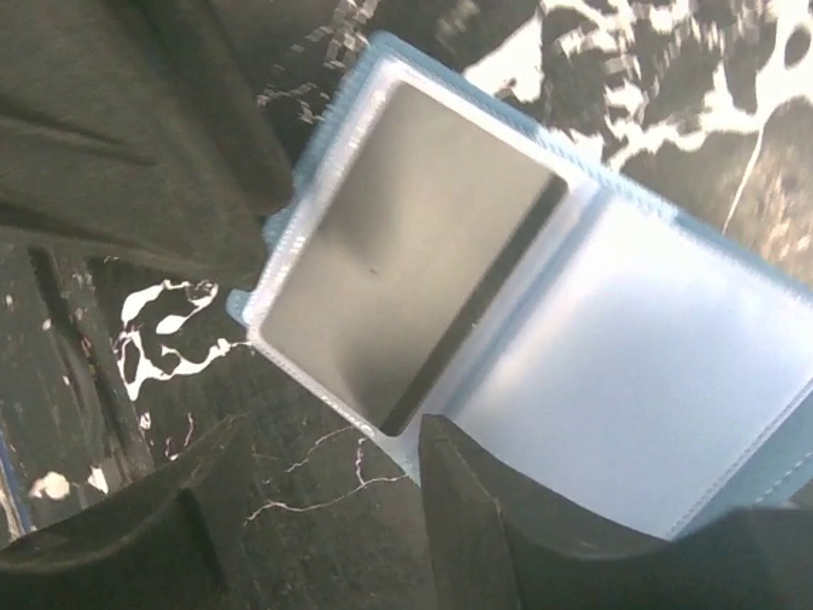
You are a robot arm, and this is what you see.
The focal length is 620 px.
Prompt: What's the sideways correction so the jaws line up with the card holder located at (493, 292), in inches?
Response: right 1.9 inches

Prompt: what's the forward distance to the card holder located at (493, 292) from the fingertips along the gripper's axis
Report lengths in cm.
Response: about 3.3 centimeters

